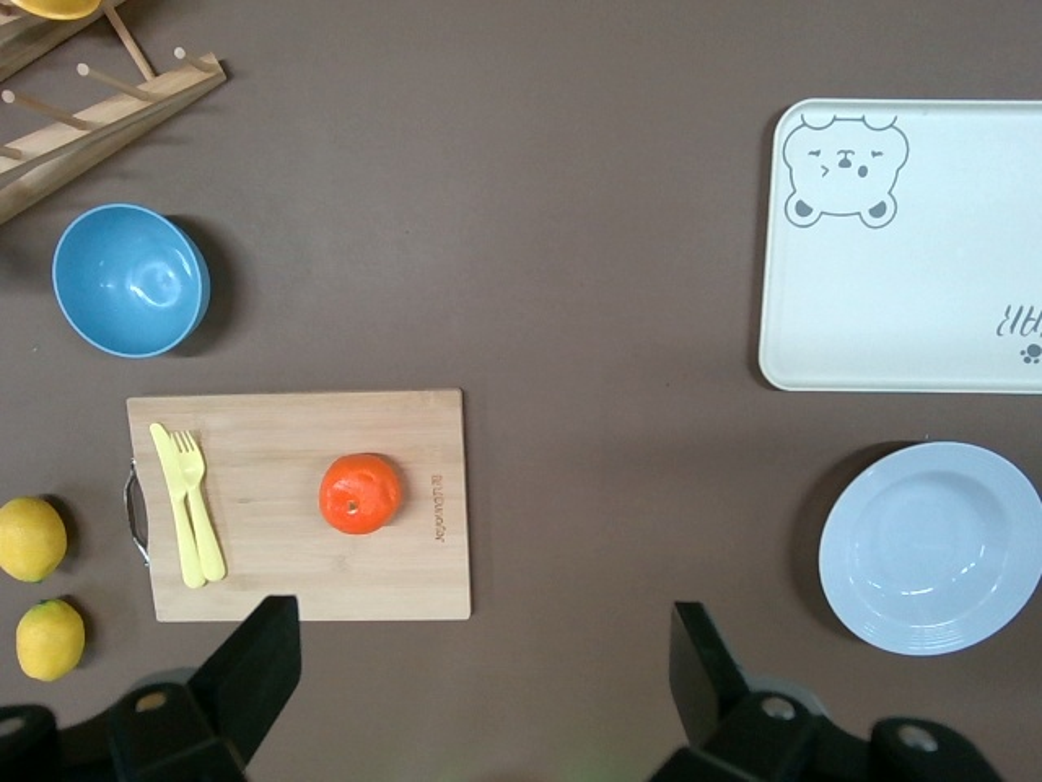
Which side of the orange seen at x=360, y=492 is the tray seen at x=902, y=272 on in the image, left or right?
Right.

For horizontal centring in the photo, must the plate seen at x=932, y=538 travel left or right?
Left.

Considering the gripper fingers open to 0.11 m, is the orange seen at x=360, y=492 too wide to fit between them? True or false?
False.

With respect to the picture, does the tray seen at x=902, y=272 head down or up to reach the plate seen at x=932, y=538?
Down.

